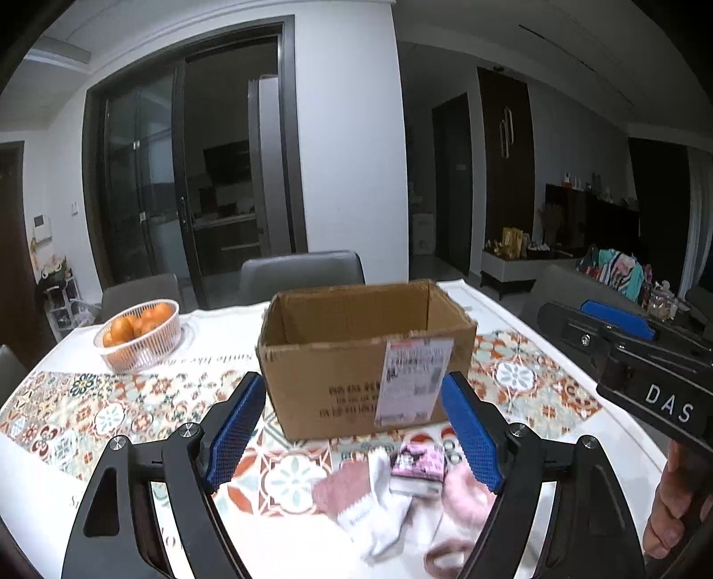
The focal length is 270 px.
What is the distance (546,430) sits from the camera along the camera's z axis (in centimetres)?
27.8

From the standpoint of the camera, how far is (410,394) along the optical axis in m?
0.294

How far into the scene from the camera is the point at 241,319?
0.652 meters

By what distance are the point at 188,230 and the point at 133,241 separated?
482 millimetres

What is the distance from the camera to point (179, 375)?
0.443 m

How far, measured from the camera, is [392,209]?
147.2 cm

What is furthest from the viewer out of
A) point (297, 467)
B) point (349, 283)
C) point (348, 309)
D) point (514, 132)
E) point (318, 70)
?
point (514, 132)

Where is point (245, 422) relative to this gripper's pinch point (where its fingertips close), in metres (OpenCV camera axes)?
(-0.040, 0.010, -0.040)

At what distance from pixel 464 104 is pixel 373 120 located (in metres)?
1.792

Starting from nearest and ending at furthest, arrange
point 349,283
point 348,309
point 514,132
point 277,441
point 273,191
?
point 277,441 < point 348,309 < point 349,283 < point 273,191 < point 514,132

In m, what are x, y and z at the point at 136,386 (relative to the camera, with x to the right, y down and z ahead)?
(-0.431, 0.167, 0.400)

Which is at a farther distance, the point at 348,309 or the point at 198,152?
the point at 198,152

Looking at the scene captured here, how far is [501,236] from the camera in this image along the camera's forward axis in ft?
7.921

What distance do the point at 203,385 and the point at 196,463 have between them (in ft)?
1.417

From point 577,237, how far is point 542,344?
10.092ft

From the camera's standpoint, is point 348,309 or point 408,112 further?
point 408,112

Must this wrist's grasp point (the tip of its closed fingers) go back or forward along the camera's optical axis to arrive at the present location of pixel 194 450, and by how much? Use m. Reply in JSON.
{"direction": "back", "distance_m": 0.064}

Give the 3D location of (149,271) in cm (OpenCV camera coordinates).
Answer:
(-137.2, -21.4, 147.2)

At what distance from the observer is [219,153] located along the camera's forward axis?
286.8 cm

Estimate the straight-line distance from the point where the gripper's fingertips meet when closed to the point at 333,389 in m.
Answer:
0.161

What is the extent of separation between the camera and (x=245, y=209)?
3.269 meters

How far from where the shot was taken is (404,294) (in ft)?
1.305

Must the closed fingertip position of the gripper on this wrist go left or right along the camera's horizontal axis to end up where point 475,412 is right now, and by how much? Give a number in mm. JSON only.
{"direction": "right", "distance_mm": 43}

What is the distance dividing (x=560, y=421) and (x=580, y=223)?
3300 mm

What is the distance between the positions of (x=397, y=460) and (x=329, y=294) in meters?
0.238

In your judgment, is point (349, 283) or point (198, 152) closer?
point (349, 283)

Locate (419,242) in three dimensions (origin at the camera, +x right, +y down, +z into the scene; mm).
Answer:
(898, -824, 3569)
